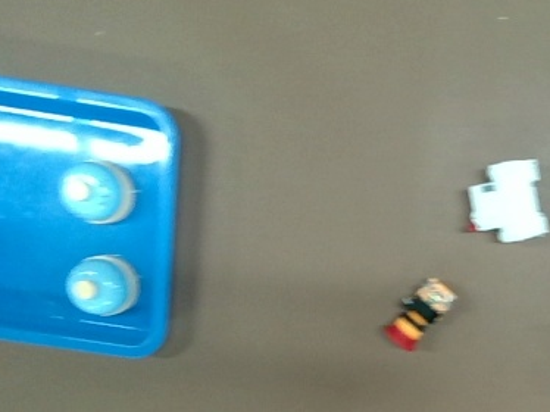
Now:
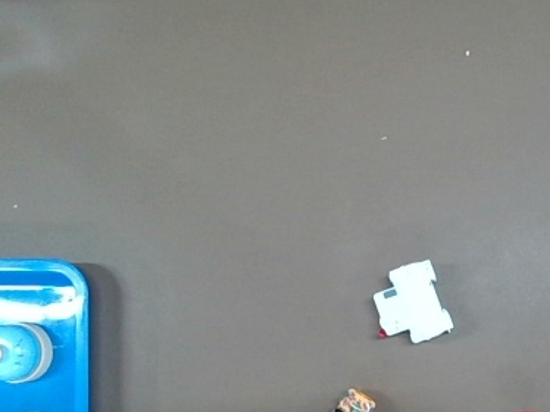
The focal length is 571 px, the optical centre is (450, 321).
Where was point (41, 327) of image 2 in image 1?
[123, 169]
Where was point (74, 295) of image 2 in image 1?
[160, 140]
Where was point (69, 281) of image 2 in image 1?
[156, 125]
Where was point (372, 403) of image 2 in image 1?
[452, 296]
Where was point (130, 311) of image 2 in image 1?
[215, 166]
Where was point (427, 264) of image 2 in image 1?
[532, 163]
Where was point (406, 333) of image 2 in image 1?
[495, 231]
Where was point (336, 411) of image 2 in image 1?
[414, 298]
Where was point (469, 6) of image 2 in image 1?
out of view
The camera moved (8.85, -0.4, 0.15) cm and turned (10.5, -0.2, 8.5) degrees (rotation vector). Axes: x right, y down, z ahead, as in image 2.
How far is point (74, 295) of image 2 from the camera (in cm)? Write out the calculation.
Same point in image 1: (160, 140)
Lens distortion: small
With the camera's turn undone = (160, 140) rotated by (-10.5, 0.2, -8.5) degrees = (157, 292)
Parallax in x = 157 - 74 = 83 px
Pixels from centre = 157 - 450 = -293 px
Depth = (focal length · move right - pixels from centre · move ahead) / parallax = (571 · 8.85 - (-293) · 0.15) / 83 = (5053.35 - (-43.95)) / 83 = 5097.3 / 83 = 61.4 cm
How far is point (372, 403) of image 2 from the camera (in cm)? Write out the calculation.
Same point in image 1: (452, 296)
Lens distortion: small
With the camera's turn undone = (452, 296) rotated by (-10.5, 0.2, -8.5) degrees = (458, 401)
Parallax in x = 458 - 372 = 86 px
Pixels from centre = 458 - 450 = 8 px
Depth = (focal length · move right - pixels from centre · move ahead) / parallax = (571 · 8.85 - 8 · 0.15) / 86 = (5053.35 - 1.2) / 86 = 5052.15 / 86 = 58.7 cm
